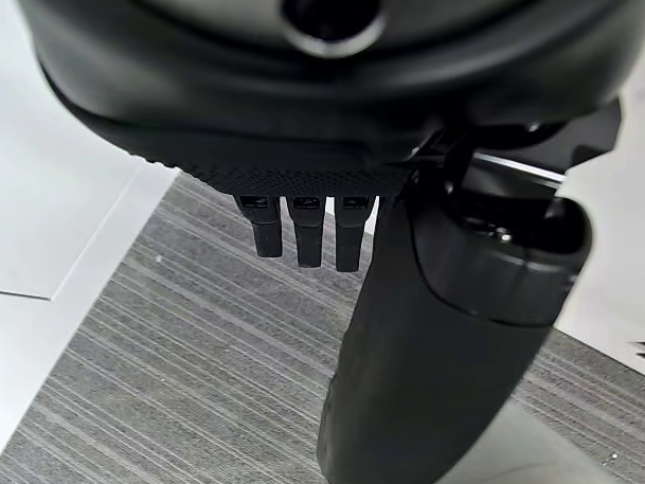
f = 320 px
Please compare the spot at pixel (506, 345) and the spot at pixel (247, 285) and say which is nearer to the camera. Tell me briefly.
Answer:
The nearer one is the spot at pixel (506, 345).
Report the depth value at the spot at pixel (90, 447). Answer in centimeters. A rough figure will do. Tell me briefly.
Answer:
About 56cm.
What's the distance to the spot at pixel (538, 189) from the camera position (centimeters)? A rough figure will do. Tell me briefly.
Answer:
The camera is 6cm from the spot at pixel (538, 189).
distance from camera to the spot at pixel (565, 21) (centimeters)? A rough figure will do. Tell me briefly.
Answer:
Depth: 4cm.
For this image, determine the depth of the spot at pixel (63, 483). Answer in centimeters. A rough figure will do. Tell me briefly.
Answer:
I'd estimate 55cm.
